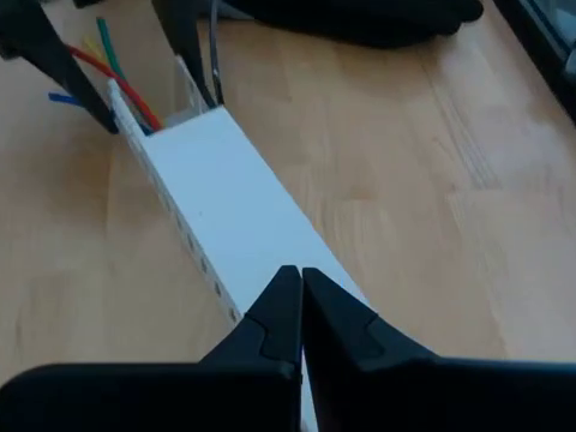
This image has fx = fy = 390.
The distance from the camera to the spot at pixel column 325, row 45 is 34 cm.
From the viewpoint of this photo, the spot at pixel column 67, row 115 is 26 cm away.
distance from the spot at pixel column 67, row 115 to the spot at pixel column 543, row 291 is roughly 33 cm
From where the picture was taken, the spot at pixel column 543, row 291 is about 25 cm away.
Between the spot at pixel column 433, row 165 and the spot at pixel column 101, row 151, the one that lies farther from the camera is the spot at pixel column 433, row 165.
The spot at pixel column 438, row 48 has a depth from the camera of 35 cm.
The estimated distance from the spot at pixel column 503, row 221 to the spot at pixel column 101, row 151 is 27 cm.
